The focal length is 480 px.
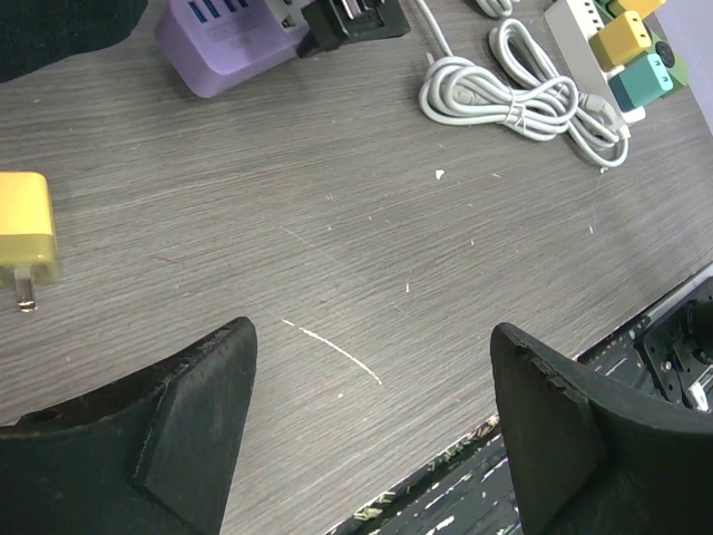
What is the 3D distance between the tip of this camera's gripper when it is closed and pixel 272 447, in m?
0.167

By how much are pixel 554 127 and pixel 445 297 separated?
0.213m

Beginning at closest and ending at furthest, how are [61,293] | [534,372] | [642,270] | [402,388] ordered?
[534,372]
[61,293]
[402,388]
[642,270]

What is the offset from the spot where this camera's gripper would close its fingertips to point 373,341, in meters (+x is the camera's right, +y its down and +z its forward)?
(0.007, 0.032, 0.179)

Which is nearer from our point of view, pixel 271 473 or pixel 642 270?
pixel 271 473

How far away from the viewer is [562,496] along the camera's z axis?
0.289 ft

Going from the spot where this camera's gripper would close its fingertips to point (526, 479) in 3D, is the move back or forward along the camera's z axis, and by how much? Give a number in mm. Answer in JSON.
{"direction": "back", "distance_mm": 40}

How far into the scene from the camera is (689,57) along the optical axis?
2.163ft

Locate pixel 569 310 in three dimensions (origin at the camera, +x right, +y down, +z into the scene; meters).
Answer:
(0.192, 0.039, 0.422)

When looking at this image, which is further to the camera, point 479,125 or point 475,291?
point 479,125

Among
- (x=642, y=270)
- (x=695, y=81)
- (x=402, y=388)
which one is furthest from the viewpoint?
(x=695, y=81)

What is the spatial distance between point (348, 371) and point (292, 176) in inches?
5.40

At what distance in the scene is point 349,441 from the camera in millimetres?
303

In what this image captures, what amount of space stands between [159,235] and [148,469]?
22.5cm

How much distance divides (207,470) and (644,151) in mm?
605

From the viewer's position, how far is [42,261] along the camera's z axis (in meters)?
0.223

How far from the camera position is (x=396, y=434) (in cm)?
31.8

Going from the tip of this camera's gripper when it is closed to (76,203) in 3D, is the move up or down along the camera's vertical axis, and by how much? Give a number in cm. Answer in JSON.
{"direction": "up", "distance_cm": 5.4}

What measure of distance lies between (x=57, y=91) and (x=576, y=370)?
0.307m

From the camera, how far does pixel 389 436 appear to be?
31.5 centimetres

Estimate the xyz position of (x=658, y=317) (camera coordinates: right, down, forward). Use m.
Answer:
(0.313, 0.051, 0.479)

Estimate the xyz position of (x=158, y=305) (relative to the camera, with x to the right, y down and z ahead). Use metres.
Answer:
(-0.111, 0.022, 0.275)

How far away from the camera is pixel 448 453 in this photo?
332mm

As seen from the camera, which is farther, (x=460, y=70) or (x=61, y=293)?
(x=460, y=70)

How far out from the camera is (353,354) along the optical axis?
0.319m

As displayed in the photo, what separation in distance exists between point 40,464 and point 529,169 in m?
0.453

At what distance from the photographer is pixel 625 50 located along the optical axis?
0.470 m
